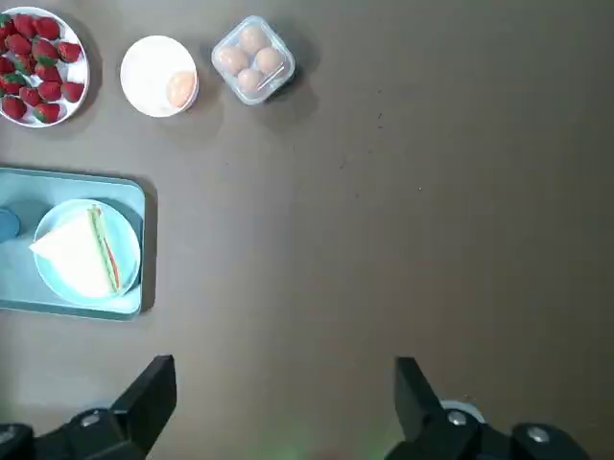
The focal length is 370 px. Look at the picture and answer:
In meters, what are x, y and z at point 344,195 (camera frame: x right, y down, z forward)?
(0.061, -0.059, 0.619)

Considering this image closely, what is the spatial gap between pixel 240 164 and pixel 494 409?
24.57 inches

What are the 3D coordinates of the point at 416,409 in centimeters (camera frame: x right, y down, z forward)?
(3.3, 5.5, 11.4)

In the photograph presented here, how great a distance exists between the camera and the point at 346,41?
0.584 metres

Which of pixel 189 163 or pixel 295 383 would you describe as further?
pixel 295 383

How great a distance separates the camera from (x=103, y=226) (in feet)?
1.999

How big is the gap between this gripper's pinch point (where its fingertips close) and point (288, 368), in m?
0.548

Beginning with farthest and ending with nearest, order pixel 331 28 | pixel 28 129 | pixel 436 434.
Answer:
pixel 28 129 > pixel 331 28 > pixel 436 434

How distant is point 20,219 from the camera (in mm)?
644

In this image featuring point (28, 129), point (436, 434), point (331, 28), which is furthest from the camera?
point (28, 129)

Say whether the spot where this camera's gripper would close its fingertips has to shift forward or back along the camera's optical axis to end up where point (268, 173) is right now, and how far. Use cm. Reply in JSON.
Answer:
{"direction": "forward", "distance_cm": 46.3}

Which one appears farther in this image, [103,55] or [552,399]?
[552,399]

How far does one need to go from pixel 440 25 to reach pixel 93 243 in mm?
648

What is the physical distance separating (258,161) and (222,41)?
184mm

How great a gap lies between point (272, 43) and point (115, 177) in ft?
1.128

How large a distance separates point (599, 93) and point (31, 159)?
36.91 inches

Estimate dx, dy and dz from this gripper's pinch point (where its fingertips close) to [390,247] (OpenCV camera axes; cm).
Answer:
(14.8, -2.7, 47.2)

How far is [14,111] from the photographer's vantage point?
594mm

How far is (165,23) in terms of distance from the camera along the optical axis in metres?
0.591

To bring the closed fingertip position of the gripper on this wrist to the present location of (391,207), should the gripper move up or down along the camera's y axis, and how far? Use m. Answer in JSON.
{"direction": "up", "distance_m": 0.095}

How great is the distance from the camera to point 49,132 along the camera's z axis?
2.046ft

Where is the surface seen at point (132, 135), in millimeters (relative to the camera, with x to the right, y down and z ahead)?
(-294, -161, 619)

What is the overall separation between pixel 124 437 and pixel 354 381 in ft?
2.069

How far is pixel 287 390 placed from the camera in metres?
0.674

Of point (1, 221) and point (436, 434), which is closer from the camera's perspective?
point (436, 434)

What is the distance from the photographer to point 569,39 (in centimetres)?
56.9

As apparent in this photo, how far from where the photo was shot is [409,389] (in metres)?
0.122
